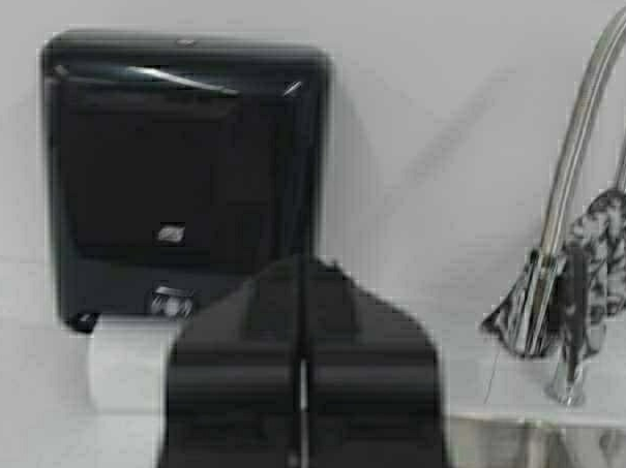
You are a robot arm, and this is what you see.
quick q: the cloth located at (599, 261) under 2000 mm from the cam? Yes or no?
Yes.
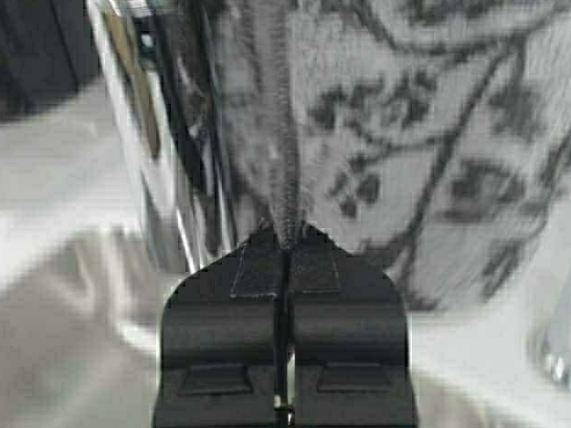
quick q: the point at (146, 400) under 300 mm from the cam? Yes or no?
No.
